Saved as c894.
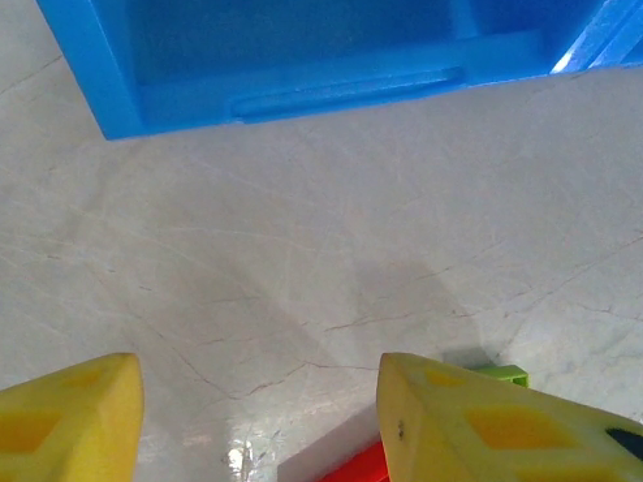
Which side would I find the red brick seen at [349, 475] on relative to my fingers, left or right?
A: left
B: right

B

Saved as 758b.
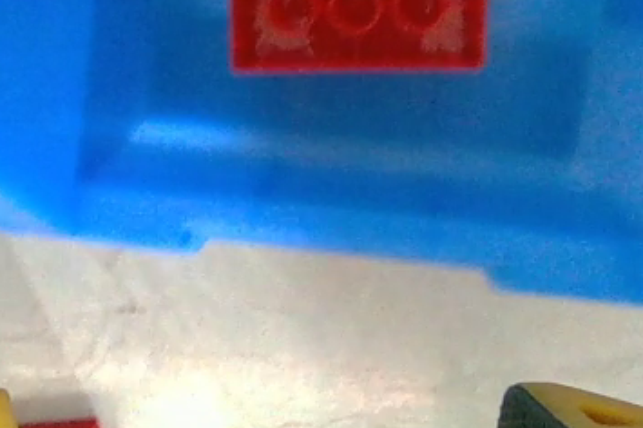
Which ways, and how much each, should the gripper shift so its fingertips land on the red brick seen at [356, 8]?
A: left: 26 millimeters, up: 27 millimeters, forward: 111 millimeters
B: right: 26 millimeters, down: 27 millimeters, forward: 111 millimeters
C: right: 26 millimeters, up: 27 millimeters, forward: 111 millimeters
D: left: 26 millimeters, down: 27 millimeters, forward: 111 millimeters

C

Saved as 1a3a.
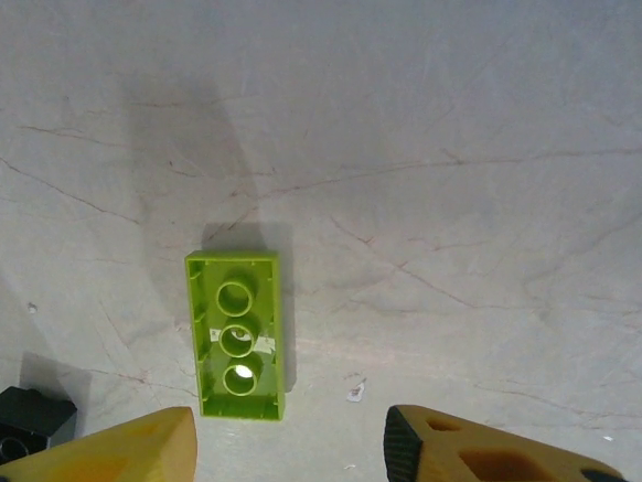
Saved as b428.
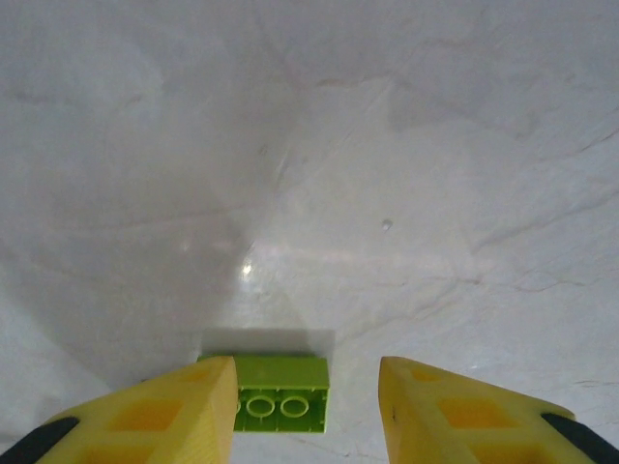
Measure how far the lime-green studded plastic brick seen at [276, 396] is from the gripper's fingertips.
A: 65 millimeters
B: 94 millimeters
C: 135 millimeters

B

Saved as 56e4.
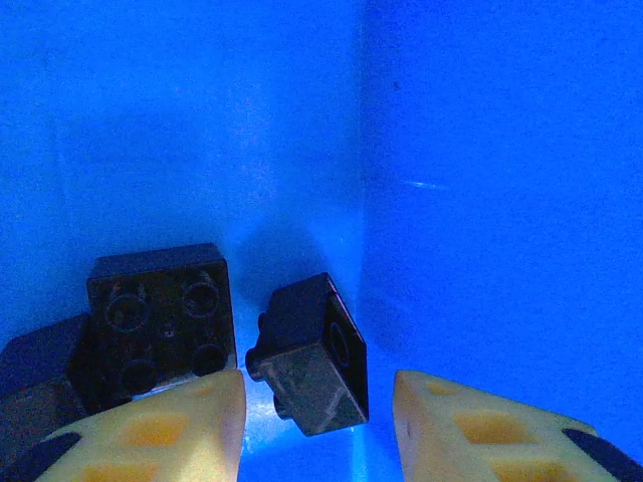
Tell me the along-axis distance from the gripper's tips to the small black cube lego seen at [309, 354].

6 millimeters.

